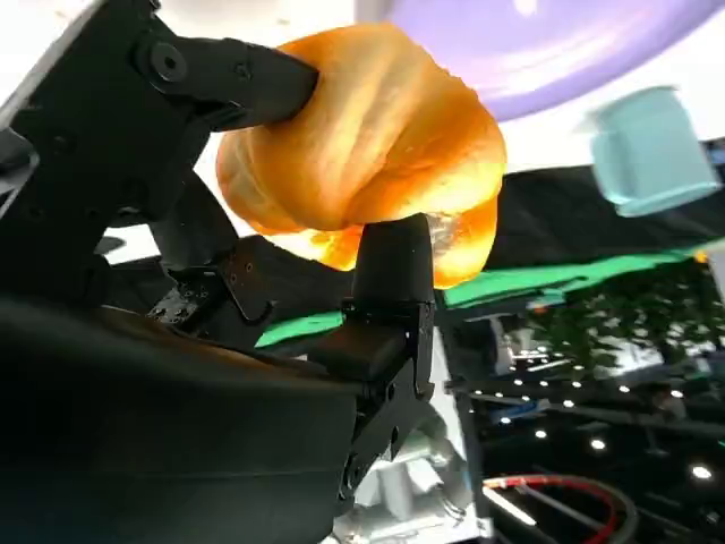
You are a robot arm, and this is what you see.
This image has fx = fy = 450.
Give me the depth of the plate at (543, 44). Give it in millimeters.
276 mm.
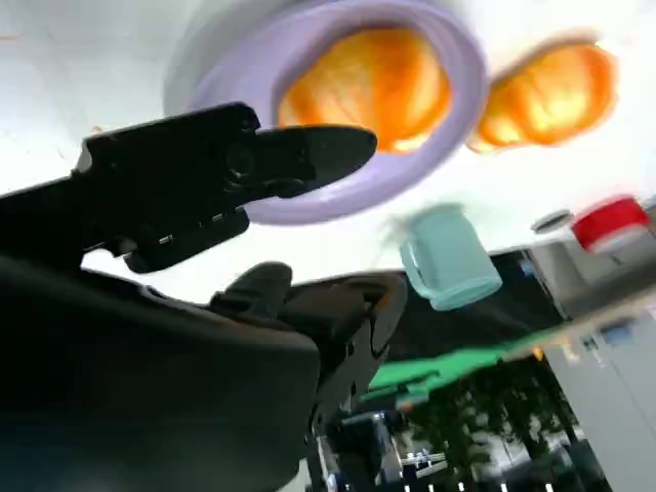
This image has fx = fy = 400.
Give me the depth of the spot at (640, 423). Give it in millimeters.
2018 mm.
